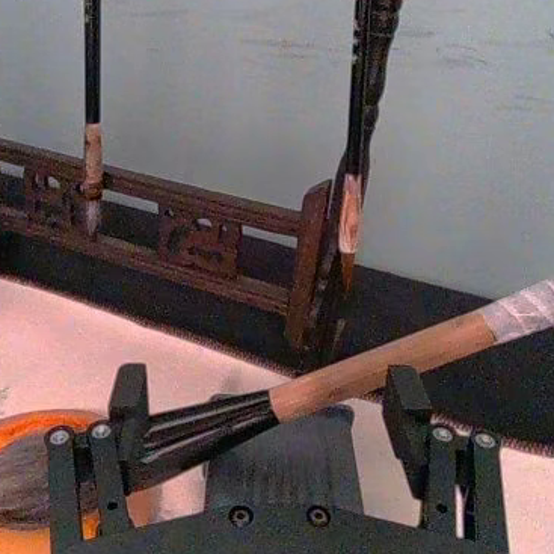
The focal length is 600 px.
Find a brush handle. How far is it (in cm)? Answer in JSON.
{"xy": [550, 304], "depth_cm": 19.7}
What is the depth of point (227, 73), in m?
0.464
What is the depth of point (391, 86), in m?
0.419
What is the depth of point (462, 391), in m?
0.342
